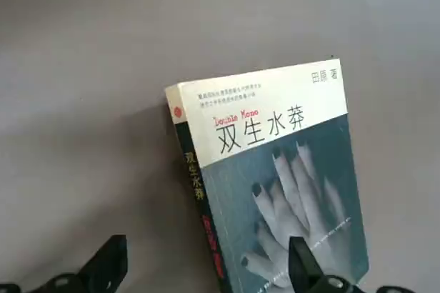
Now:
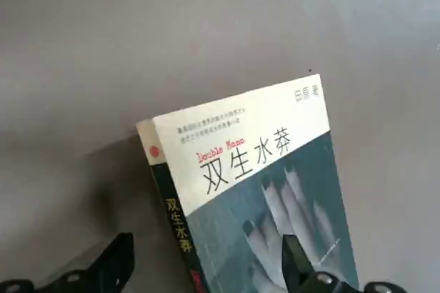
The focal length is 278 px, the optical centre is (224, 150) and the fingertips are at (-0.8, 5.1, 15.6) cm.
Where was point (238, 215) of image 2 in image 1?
[248, 177]
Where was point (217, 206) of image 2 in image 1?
[229, 165]
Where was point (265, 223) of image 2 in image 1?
[273, 188]
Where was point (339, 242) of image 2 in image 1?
[350, 220]
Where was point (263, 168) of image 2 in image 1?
[275, 139]
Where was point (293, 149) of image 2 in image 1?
[306, 126]
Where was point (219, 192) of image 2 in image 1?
[232, 154]
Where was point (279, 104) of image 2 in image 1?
[295, 84]
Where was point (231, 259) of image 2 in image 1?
[238, 213]
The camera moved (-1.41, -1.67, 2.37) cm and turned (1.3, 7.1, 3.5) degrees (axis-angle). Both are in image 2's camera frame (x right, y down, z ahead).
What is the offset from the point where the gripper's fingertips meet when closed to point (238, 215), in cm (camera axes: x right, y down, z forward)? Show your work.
In image 1: (248, 177)
Lens distortion: small
With the camera's turn undone = (248, 177) rotated by (-1.3, -7.1, -3.5) degrees = (215, 183)
Disparity in y = 183 - 215 = -32 px
Pixels from centre = 183 - 150 = 33 px
Depth = (focal length × move down - pixels from centre × move ahead) / disparity = (278 × (-1.67) - 33 × 2.37) / (-32) = (-464.26 - 78.21) / (-32) = -542.47 / (-32) = 17.0 cm
Right of the camera = (x - centre x) × depth / focal length = (238 - 224) × 17.0 / 278 = 0.9 cm
Down from the camera = (y - centre y) × depth / focal length = (215 - 150) × 17.0 / 278 = 4.0 cm
From the fingertips = (right, down, depth) - fingertips = (0.9, 4.0, 17.0) - (-0.8, 5.1, 15.6) = (1.7, -1.1, 1.4) cm
Is that point where the fingertips would close? maybe
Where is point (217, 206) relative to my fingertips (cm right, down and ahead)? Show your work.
In image 1: (229, 165)
Lens distortion: small
With the camera's turn undone = (229, 165) rotated by (-1.3, -7.1, -3.5) degrees = (196, 172)
Disparity in y = 172 - 206 = -34 px
Pixels from centre = 172 - 150 = 22 px
Depth = (focal length × move down - pixels from centre × move ahead) / disparity = (278 × (-1.67) - 22 × 2.37) / (-34) = (-464.26 - 52.14) / (-34) = -516.4 / (-34) = 15.2 cm
Right of the camera = (x - centre x) × depth / focal length = (217 - 224) × 15.2 / 278 = -0.4 cm
Down from the camera = (y - centre y) × depth / focal length = (206 - 150) × 15.2 / 278 = 3.1 cm
From the fingertips = (right, down, depth) - fingertips = (-0.4, 3.1, 15.2) - (-0.8, 5.1, 15.6) = (0.4, -2.0, -0.4) cm
Is that point where the fingertips would close? no
